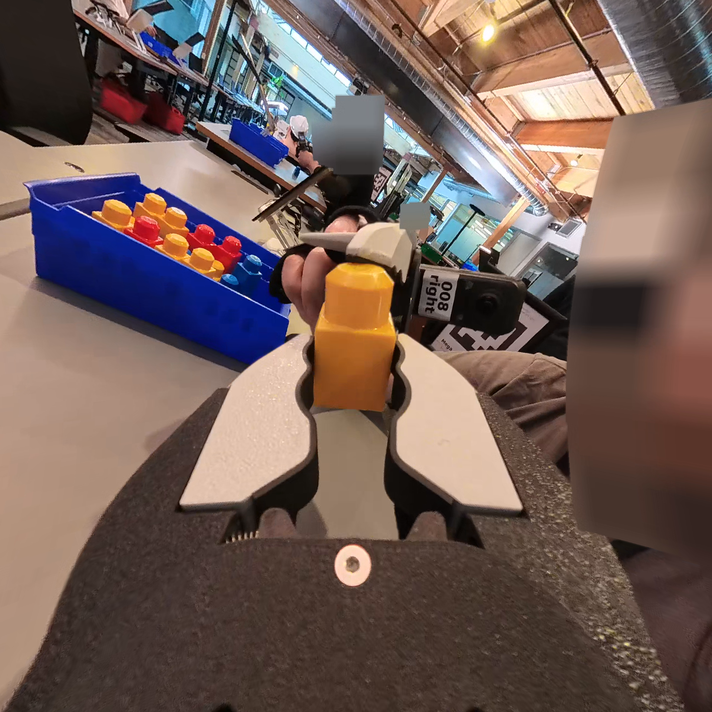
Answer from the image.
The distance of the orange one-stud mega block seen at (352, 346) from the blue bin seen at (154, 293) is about 0.3 metres.
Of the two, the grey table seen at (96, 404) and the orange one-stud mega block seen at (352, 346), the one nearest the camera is the orange one-stud mega block.
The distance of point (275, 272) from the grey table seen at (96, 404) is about 0.2 metres.
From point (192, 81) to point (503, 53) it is 4.5 metres.
